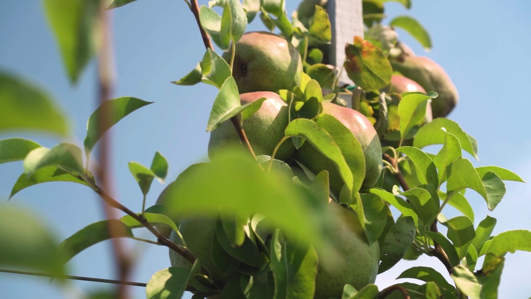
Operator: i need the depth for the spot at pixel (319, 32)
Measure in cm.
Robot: 90.7 centimetres
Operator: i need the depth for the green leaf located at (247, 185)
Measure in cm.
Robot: 32.3 centimetres
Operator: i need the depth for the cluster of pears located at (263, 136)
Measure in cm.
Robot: 71.1 centimetres
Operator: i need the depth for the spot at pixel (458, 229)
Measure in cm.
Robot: 69.6 centimetres
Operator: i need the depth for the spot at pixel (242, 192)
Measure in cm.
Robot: 32.3 centimetres
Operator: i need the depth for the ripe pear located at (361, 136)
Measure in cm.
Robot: 73.1 centimetres
